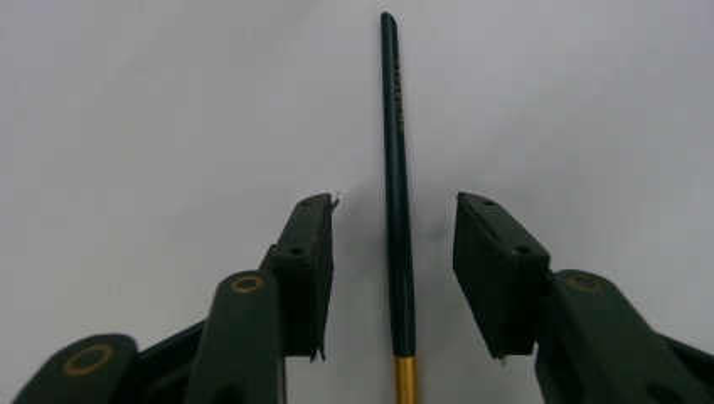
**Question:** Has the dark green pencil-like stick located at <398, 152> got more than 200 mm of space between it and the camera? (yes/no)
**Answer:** No.

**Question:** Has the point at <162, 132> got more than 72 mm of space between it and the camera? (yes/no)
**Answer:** Yes.

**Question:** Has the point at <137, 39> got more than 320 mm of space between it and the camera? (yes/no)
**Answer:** No.

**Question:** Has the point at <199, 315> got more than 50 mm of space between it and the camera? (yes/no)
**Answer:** Yes.

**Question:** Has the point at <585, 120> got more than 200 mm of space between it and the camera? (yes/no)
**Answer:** No.

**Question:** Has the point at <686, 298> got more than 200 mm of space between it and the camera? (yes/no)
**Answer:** No.

